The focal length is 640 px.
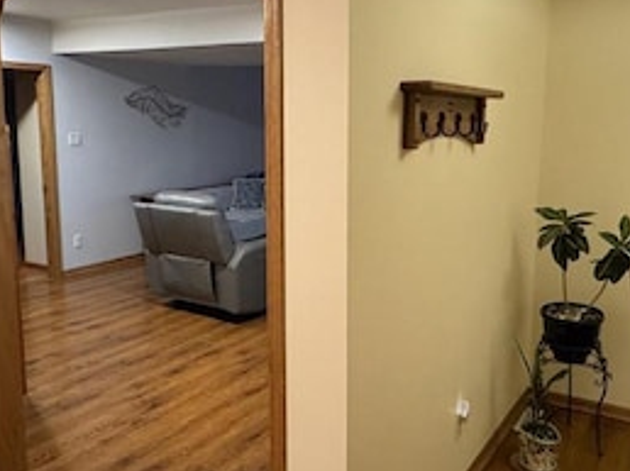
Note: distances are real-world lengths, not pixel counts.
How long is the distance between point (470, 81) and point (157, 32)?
3.52 m

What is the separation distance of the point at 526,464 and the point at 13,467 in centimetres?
222

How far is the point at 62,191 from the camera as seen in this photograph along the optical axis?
608cm

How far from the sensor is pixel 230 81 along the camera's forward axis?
7905 millimetres

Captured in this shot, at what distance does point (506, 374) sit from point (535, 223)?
2.67ft

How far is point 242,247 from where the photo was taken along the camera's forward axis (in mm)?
4795

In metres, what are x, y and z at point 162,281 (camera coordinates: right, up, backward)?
(-1.19, -0.35, -5.24)

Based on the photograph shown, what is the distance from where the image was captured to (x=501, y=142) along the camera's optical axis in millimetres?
2712

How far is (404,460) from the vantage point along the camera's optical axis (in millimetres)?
2137

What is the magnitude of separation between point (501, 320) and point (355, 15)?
184cm

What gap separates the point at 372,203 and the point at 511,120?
1.34 m

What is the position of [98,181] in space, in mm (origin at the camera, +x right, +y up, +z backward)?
(-2074, 552, -6409)

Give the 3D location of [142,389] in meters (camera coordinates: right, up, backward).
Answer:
(-0.95, -0.86, -3.76)

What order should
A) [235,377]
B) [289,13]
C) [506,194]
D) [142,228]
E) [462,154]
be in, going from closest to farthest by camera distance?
[289,13] < [462,154] < [506,194] < [235,377] < [142,228]

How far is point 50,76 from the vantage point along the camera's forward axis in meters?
5.88

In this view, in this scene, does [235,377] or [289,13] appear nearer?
[289,13]

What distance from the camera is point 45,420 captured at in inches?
135

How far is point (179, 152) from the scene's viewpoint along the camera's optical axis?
23.9 ft

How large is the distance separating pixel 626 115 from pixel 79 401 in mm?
3227

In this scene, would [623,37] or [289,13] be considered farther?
[623,37]

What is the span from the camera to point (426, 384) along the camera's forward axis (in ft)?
7.35

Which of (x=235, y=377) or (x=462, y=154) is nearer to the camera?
(x=462, y=154)

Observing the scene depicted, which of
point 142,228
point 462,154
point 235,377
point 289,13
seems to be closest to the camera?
point 289,13
